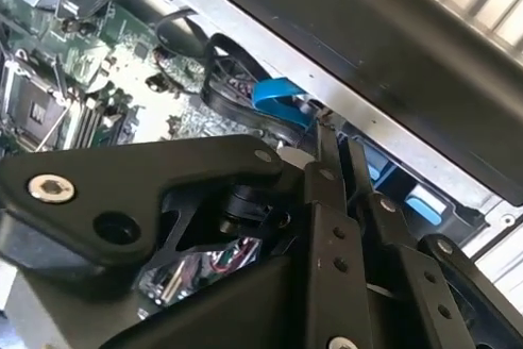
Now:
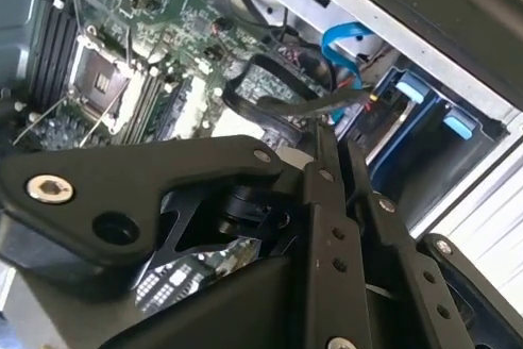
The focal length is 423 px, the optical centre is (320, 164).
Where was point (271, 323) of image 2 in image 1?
on the gripper
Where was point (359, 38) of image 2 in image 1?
hidden
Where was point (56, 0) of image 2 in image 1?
out of view
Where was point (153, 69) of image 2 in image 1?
[90, 101]
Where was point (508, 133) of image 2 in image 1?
[487, 225]
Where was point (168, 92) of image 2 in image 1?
[108, 126]
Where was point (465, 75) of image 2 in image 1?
[429, 152]
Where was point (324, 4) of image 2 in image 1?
hidden
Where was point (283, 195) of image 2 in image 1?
on the gripper
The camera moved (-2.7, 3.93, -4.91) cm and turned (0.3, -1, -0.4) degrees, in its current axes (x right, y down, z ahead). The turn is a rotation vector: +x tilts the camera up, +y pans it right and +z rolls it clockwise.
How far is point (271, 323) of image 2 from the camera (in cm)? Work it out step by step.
Match in image 1: it moves with the camera, so can't triangulate
Depth by eye ≈ 7.3 cm
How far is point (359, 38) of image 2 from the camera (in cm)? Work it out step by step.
Match in image 1: hidden, so can't triangulate
Depth by eye ≈ 27.7 cm
